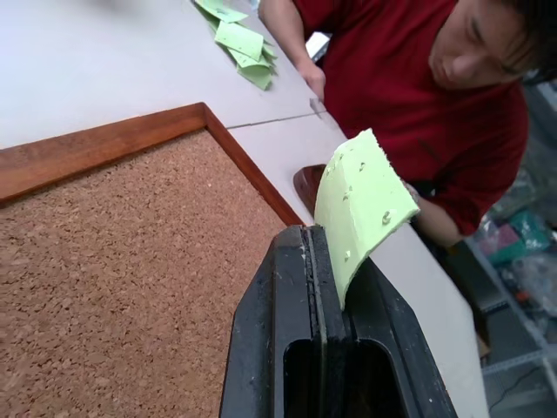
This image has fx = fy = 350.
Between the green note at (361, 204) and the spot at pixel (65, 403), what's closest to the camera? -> The green note at (361, 204) sits closer.
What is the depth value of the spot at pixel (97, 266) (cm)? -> Its depth is about 13.2 centimetres.
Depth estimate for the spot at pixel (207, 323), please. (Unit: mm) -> That's 155 millimetres.
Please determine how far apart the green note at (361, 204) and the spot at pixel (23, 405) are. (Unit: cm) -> Roughly 10.9 centimetres in a straight line.
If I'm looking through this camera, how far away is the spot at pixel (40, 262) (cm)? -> About 11.8 centimetres from the camera.
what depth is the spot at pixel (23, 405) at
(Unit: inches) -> 3.8 inches.
